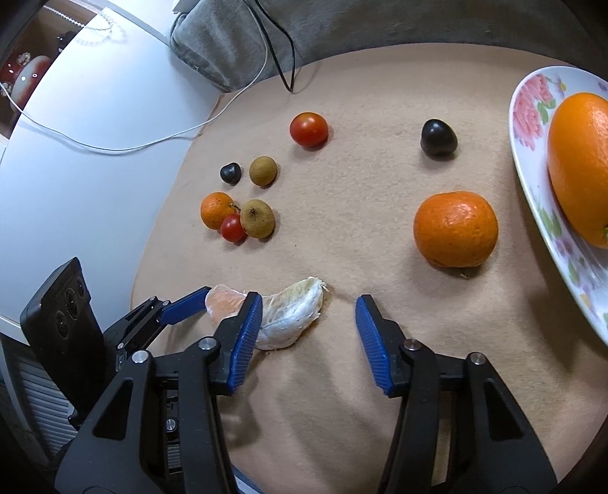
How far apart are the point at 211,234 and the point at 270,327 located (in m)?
0.144

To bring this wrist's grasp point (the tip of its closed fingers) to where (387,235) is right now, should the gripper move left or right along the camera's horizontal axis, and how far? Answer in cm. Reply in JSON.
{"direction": "right", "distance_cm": 4.5}

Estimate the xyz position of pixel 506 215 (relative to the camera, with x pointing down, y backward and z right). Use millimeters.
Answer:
(-13, -89, 105)

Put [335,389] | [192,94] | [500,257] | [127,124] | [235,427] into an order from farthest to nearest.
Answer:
[192,94]
[127,124]
[235,427]
[335,389]
[500,257]

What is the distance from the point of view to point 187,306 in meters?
0.184

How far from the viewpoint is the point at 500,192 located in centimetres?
9.3

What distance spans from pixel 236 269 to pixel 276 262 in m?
0.045

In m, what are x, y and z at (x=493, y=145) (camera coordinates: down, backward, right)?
(-0.058, -0.100, 0.115)

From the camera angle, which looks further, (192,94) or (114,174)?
(192,94)

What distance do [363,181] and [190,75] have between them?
1.403ft

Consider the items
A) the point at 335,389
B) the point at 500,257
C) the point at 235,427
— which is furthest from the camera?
the point at 235,427

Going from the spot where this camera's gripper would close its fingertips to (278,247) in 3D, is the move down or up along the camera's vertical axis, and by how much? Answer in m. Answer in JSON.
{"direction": "up", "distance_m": 0.032}

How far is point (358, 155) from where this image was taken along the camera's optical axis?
15.8 centimetres

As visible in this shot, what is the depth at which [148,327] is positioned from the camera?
6.13 inches

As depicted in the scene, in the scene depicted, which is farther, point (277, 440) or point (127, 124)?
point (127, 124)

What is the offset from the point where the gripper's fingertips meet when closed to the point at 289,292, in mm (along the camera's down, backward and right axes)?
(-5, -8, -11)

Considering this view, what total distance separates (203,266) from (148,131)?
0.994ft

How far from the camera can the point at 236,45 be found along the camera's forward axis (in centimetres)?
25.4

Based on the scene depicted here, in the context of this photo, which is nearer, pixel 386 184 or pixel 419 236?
pixel 419 236

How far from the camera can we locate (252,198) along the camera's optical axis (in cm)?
21.3

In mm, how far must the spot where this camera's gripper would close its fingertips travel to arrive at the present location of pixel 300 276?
25

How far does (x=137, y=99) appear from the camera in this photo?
27.8 cm

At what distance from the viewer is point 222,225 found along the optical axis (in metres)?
0.195

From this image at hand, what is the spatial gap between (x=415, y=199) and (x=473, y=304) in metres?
0.067

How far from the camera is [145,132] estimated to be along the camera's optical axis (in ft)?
1.030

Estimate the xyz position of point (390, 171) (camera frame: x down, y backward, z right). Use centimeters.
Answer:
(-4.4, -13.9, 5.4)

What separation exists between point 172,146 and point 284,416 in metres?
0.447
